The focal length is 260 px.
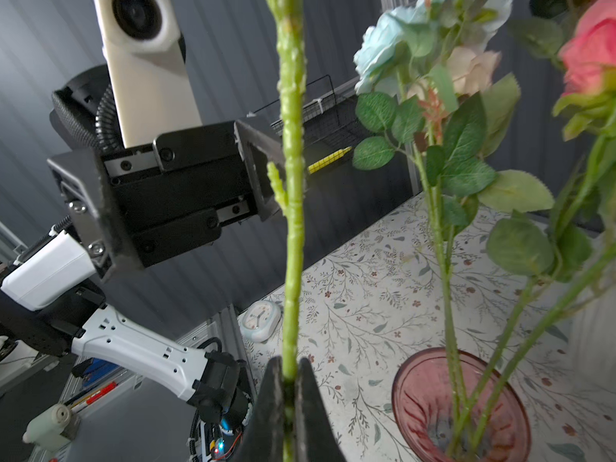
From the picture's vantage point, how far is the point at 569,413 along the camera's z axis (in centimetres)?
37.2

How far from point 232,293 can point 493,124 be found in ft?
2.359

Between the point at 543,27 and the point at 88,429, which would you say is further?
the point at 88,429

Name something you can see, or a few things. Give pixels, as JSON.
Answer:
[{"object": "pink glass vase", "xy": [414, 400]}]

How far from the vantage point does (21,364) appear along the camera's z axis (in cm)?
88.3

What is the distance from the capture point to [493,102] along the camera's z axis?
226 mm

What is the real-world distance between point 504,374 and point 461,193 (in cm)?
14.2

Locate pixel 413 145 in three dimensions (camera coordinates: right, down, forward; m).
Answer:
(0.096, -0.074, 0.245)

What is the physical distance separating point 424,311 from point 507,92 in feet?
1.391

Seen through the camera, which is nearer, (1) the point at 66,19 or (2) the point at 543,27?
(2) the point at 543,27

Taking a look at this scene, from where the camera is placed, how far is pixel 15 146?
1.494 feet

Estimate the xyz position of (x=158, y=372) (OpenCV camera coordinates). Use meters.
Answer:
(-0.240, 0.211, 0.401)

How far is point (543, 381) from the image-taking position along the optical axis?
40.5 centimetres

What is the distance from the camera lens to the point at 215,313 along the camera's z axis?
774 millimetres

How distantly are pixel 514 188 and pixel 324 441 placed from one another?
254 millimetres

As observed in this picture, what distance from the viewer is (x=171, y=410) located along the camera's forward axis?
57.3cm

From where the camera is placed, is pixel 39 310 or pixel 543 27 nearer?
pixel 543 27

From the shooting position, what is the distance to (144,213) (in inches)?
5.85
